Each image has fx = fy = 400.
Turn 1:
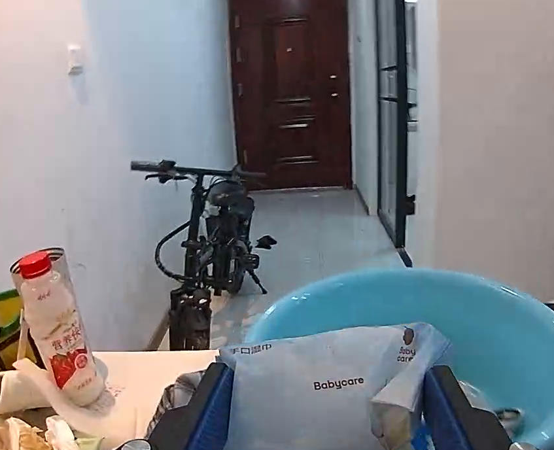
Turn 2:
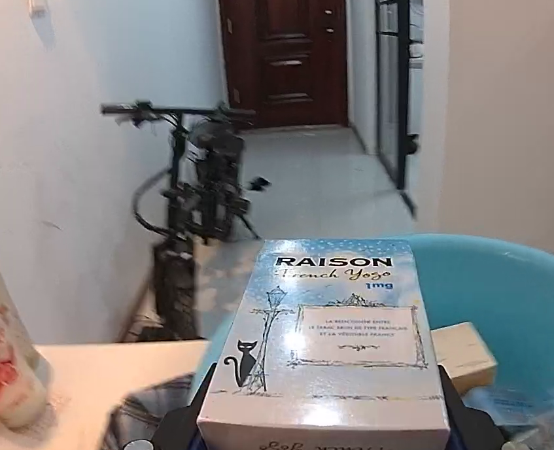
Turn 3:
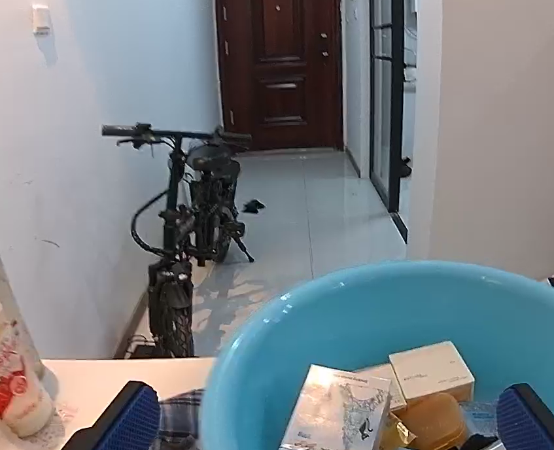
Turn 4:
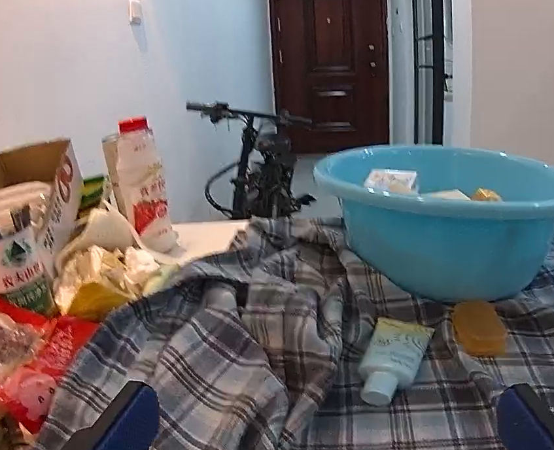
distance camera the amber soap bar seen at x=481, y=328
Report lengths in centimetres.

30.2cm

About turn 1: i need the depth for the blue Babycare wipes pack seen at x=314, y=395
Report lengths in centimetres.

10.4cm

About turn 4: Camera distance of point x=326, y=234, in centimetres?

46.5cm

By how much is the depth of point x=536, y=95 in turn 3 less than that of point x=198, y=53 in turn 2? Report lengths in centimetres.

157.4cm

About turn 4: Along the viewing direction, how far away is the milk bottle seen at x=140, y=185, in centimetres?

51.2cm

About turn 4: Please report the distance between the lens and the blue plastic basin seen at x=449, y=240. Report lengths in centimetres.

31.0cm

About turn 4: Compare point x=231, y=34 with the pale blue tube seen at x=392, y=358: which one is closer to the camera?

the pale blue tube seen at x=392, y=358

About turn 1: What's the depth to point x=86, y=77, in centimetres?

124.2cm

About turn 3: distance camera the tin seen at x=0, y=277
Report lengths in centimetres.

34.7cm

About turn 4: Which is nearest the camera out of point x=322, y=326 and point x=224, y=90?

point x=322, y=326

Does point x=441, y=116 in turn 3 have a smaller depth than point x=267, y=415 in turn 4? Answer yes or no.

no

